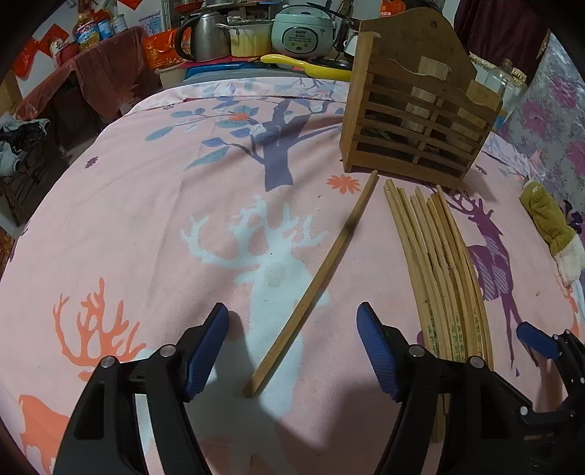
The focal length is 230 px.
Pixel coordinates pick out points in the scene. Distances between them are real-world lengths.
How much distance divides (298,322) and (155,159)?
217 mm

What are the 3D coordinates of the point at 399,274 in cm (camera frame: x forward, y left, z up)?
(14.5, -7.4, -1.8)

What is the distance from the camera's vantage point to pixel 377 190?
0.192 meters

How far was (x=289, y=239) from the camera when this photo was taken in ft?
0.501

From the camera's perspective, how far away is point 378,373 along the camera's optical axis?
81mm

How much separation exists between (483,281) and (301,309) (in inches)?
6.60

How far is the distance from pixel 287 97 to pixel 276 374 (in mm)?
373

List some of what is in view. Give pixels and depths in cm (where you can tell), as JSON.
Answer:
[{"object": "rice cooker", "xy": [303, 33]}, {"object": "kettle", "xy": [205, 35]}, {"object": "slatted wooden holder", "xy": [417, 121], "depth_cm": 15.4}, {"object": "pink cloth", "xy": [146, 219], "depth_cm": 15.2}]

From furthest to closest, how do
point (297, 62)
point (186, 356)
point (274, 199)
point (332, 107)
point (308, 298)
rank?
point (297, 62) > point (332, 107) > point (274, 199) > point (308, 298) > point (186, 356)

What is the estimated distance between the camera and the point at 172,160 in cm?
19.4

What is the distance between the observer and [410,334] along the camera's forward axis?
122 millimetres

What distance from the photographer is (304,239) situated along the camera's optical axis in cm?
15.4

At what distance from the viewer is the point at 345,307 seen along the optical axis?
13.0cm

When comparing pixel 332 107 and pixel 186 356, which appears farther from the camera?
pixel 332 107

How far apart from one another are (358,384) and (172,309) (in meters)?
0.116

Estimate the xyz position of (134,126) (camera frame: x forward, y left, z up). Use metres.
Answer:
(0.253, 0.256, 0.196)

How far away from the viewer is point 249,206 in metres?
0.165

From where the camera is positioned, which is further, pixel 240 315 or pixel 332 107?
pixel 332 107
